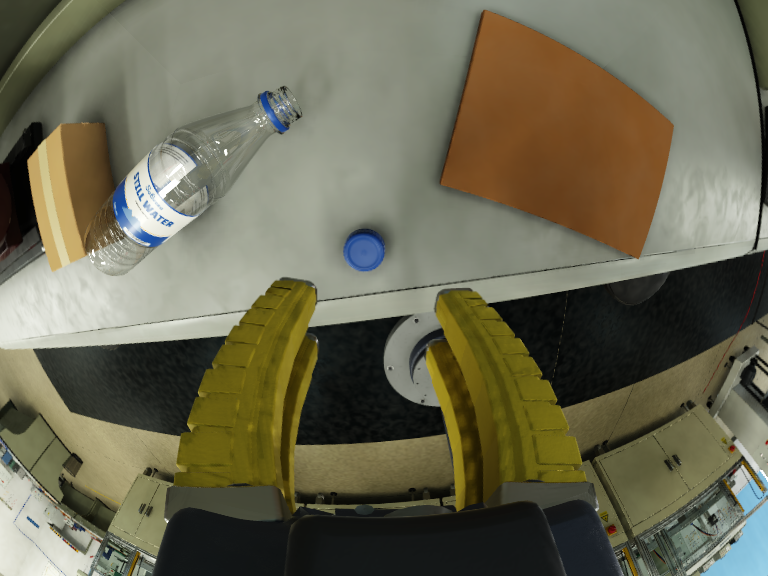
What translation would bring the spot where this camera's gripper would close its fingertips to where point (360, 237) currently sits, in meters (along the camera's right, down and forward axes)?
(-0.012, -0.056, 0.070)

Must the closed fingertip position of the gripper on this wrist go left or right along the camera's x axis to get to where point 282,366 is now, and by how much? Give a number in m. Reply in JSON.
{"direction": "left", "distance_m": 0.026}

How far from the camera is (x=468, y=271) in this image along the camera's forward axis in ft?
0.79

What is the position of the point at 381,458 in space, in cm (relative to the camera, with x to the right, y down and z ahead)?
(-1.4, 97.6, 153.9)

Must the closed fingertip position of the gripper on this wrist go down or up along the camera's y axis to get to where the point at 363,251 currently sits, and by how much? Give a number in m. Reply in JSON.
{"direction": "up", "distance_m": 0.046}

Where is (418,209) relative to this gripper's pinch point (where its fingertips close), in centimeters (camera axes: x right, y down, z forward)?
(3.0, -7.8, 7.4)

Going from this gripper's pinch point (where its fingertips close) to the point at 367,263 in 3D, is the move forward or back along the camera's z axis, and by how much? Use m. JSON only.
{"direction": "forward", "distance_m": 0.078}

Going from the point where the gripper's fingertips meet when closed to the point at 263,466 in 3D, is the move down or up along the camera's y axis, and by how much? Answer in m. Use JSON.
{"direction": "down", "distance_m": 0.019}

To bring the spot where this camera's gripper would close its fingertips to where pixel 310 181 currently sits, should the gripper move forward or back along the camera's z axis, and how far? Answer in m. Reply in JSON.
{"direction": "forward", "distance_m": 0.066}

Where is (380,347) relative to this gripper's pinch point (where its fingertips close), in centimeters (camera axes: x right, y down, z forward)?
(-1.0, 22.4, 107.3)

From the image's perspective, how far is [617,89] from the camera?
0.16 metres

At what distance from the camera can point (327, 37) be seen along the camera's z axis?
0.17m

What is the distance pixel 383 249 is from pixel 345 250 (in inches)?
1.10

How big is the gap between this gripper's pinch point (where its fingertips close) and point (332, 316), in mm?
122

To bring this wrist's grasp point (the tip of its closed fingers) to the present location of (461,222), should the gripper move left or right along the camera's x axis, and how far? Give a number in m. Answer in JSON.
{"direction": "right", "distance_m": 0.064}

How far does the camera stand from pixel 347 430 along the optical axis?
1.43m

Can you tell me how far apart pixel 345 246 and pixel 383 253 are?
0.03 metres

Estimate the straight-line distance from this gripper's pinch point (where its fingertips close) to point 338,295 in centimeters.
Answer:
10.9

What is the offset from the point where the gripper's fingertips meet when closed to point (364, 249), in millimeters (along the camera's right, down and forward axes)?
(-10, -48, 74)

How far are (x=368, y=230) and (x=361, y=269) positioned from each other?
0.03m
